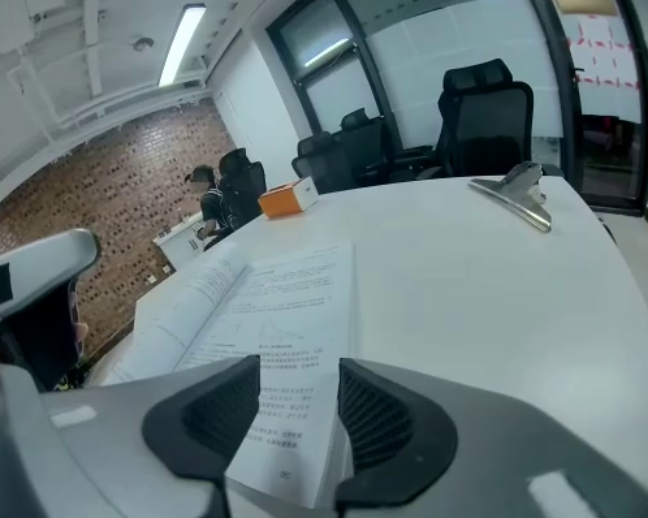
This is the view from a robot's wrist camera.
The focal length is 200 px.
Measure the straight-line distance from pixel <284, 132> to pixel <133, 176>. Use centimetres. 198.9 centimetres.
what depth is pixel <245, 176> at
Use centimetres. 136.8 centimetres.
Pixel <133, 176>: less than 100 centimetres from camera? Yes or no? No.
